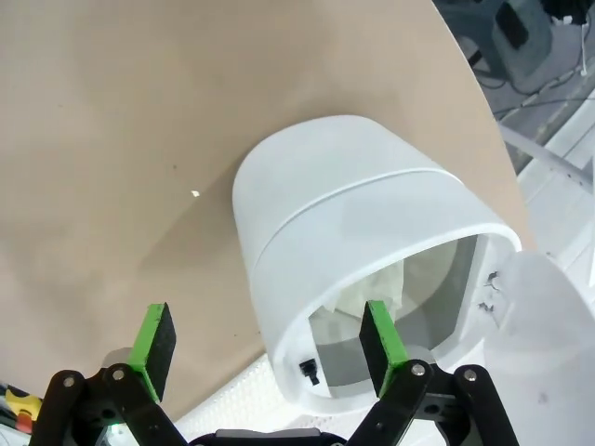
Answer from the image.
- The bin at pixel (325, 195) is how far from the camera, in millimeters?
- 143 millimeters
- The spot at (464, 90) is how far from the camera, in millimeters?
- 229 millimeters
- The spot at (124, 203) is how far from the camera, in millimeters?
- 211 millimeters
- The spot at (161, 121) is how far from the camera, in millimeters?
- 188 millimeters
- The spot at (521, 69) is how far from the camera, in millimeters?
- 773 millimeters
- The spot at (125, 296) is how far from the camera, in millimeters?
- 258 millimeters
